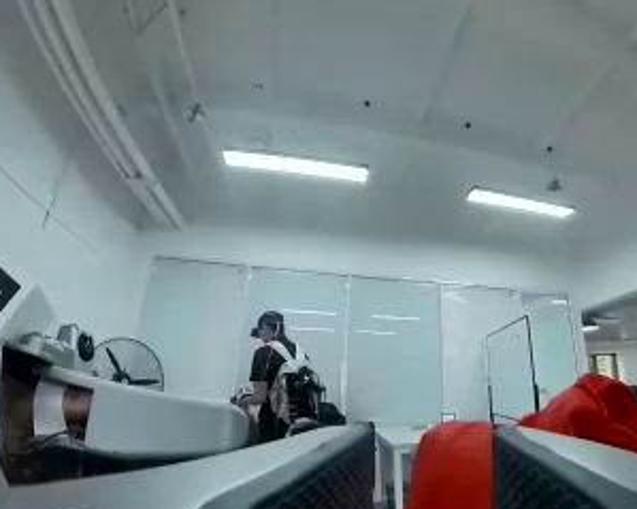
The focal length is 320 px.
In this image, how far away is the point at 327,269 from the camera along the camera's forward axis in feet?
12.212

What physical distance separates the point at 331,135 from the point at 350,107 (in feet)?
1.147

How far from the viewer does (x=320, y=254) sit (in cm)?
378.9

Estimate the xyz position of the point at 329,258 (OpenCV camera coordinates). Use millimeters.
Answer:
(118, 49, 3773)

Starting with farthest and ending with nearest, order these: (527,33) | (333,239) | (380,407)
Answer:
(333,239) → (380,407) → (527,33)

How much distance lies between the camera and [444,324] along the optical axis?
3.473m

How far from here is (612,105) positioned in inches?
85.02

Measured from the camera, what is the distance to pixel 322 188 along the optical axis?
404.0 cm

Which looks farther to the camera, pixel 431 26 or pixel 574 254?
pixel 574 254

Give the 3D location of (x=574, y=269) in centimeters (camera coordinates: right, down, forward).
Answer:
(366.4, 20.1, 367.7)

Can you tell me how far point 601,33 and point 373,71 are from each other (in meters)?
2.037

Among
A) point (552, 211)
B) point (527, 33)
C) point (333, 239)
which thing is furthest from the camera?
point (333, 239)

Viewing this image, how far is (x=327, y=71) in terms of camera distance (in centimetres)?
282.7

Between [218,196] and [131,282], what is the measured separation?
1.383 meters

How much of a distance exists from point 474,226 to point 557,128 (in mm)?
1663

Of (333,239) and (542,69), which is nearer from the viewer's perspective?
(542,69)

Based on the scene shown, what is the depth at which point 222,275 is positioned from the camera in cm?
370.1

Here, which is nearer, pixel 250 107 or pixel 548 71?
pixel 548 71

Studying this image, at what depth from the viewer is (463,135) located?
3109 mm

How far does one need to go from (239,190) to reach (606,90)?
13.770 ft

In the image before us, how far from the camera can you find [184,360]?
10.998 feet

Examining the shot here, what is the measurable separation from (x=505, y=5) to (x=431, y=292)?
301.8 centimetres

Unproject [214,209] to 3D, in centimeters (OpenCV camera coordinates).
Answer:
(-125.9, -53.0, 398.8)
